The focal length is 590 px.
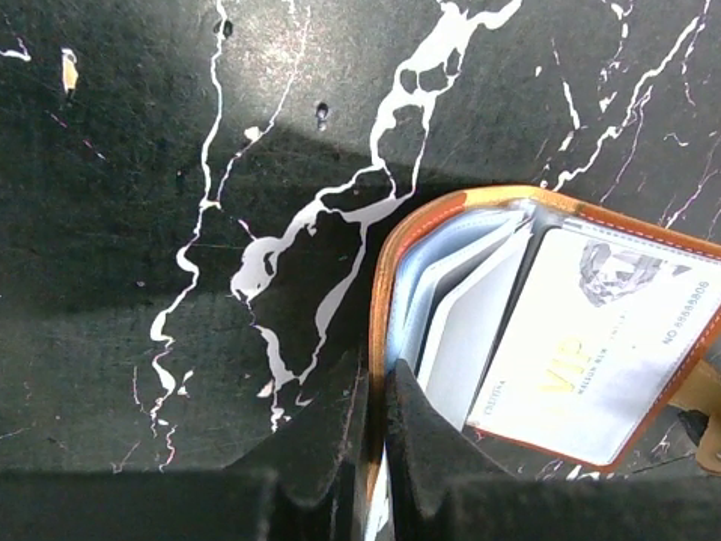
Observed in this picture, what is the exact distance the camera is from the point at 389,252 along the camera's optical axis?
0.132m

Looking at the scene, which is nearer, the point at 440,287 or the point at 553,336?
the point at 440,287

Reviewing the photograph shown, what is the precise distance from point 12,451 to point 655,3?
0.209 metres

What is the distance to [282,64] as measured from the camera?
12.4 centimetres

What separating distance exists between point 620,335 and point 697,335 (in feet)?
0.076

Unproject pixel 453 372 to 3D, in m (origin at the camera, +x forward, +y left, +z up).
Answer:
(0.178, -0.028, -0.031)

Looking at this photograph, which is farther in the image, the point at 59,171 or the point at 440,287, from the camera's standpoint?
the point at 440,287

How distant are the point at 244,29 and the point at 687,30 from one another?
12.4 cm

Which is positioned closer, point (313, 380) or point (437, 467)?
point (437, 467)

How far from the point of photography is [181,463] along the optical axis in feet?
0.635

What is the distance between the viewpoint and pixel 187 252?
14.4 centimetres

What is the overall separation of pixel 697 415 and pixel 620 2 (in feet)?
0.449

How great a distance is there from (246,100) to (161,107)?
0.017 m

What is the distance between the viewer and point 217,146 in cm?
13.0

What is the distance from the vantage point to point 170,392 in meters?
0.171

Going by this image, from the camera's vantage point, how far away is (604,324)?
0.183 m

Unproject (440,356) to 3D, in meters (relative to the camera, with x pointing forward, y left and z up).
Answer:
(0.164, -0.022, -0.024)

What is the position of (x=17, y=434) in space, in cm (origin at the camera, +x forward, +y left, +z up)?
(15.9, 9.2, -4.4)

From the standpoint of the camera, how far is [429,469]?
0.248 feet

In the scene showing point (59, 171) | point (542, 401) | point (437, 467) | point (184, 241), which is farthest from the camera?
point (542, 401)

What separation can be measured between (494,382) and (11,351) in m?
0.146

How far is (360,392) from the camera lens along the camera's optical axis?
0.113 meters

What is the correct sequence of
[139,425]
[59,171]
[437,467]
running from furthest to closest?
[139,425] → [59,171] → [437,467]
